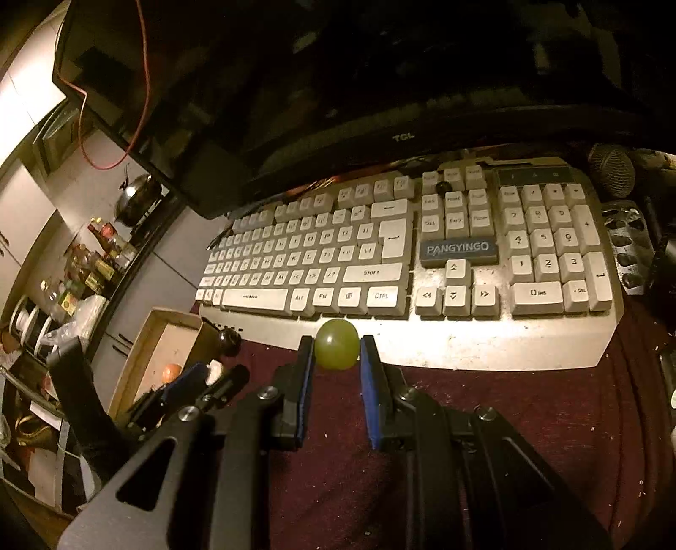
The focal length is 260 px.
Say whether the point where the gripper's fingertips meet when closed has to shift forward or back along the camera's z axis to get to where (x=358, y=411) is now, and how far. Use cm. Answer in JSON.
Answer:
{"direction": "forward", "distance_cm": 2.4}

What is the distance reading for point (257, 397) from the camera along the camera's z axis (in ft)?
0.250

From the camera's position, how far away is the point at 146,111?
0.674 ft

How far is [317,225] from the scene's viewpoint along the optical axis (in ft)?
0.769

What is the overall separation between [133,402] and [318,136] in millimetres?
460

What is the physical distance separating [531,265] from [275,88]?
0.237 m

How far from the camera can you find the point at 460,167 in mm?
186

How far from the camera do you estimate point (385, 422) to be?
70 millimetres

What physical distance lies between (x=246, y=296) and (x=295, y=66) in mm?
218

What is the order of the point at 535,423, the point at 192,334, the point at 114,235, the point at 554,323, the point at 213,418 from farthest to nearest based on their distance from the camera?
1. the point at 114,235
2. the point at 192,334
3. the point at 554,323
4. the point at 535,423
5. the point at 213,418

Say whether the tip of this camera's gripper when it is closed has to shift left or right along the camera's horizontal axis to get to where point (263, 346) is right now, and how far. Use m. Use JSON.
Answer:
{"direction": "left", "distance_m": 0.067}

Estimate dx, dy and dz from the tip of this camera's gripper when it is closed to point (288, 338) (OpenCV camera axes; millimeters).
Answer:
(-41, 15, 91)

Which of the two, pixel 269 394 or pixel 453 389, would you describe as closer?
pixel 269 394

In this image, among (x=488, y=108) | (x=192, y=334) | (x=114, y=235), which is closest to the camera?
(x=488, y=108)

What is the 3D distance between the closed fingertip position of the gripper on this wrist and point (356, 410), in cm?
5.7

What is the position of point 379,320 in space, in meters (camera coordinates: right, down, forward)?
(0.032, 0.029, 0.182)

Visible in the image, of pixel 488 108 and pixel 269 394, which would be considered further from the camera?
pixel 488 108

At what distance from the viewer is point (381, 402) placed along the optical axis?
0.076 metres

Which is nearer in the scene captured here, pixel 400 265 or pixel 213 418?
pixel 213 418

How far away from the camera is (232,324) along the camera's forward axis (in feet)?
0.886

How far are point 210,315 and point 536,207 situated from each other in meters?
0.352

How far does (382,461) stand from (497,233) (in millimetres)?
166

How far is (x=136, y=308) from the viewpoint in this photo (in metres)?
0.775

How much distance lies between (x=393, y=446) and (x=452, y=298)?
0.103 meters

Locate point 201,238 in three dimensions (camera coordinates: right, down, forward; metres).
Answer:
(-0.570, -0.174, 1.009)

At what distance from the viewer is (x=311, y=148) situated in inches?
9.16

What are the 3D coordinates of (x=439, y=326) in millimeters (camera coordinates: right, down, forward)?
(67, 30, 156)
